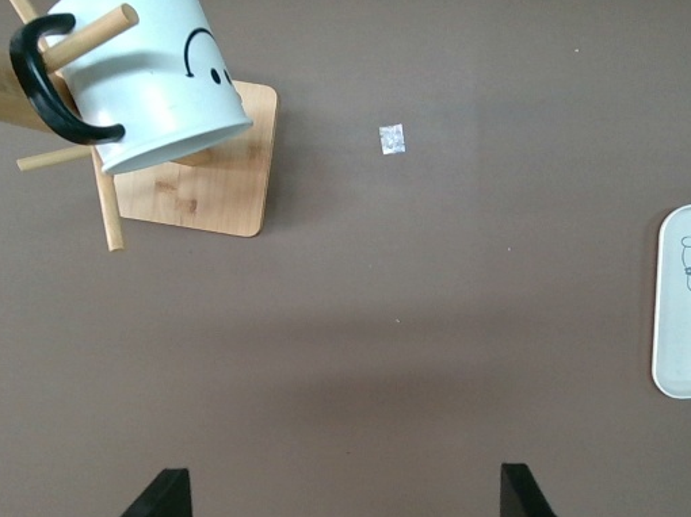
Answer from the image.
* **claw alignment to the cup @ (x=156, y=98):** left 11 centimeters; up 15 centimeters
* **forward TCP travel left to the cup @ (x=156, y=98):** 13 centimeters
